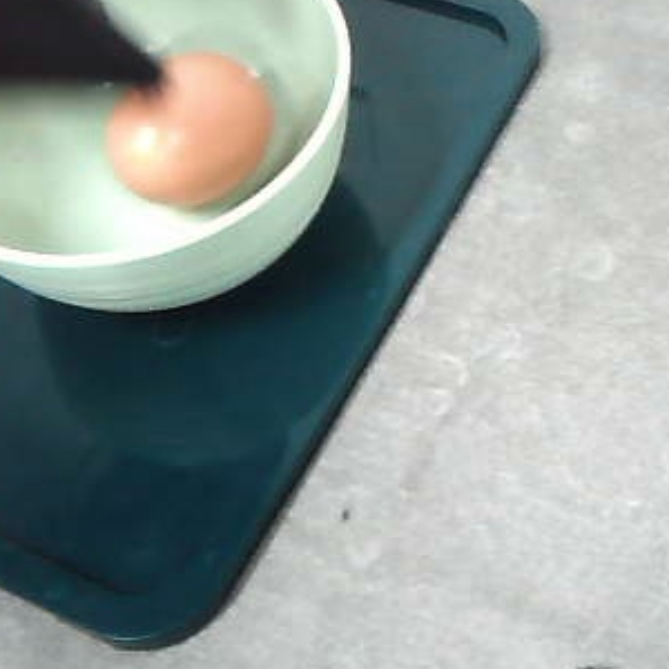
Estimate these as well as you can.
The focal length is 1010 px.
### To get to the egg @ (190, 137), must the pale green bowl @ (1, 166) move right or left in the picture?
right

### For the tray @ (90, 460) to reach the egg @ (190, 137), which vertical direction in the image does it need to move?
up

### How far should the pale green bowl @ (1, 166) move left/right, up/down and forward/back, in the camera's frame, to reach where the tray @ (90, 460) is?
right: 3.1 cm, down: 9.1 cm, back: 1.2 cm

